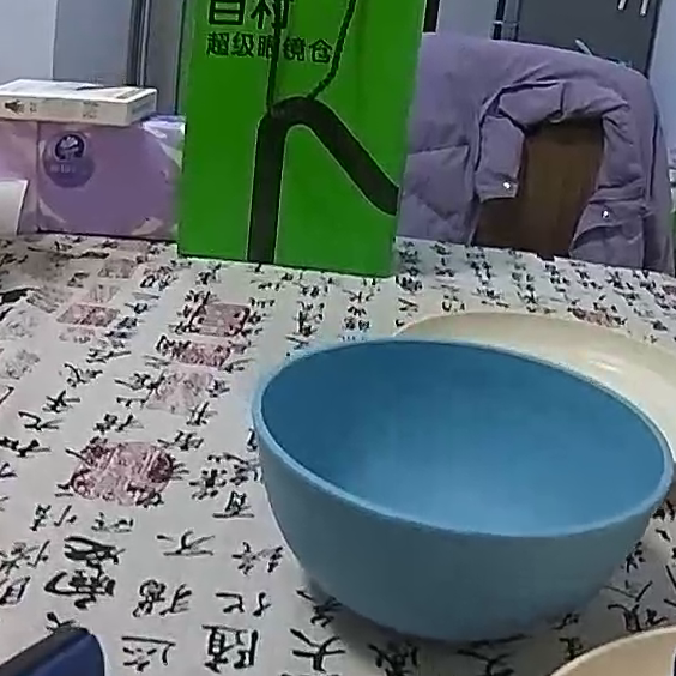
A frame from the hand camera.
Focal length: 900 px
(1) For moving the green paper bag located at (306, 41) to the deep blue bowl located at (458, 489), state the direction in the image: up or down.
Solution: down
(2) Is the deep blue bowl located at (458, 489) broader than 50 mm?
Solution: yes
(3) Centring the deep blue bowl located at (458, 489) horizontally in the frame: does it need to travel right or left?
Solution: left
(4) The green paper bag located at (306, 41) is staying where it is; to get the deep blue bowl located at (458, 489) there, must it go farther from the camera or closer to it?
Solution: farther
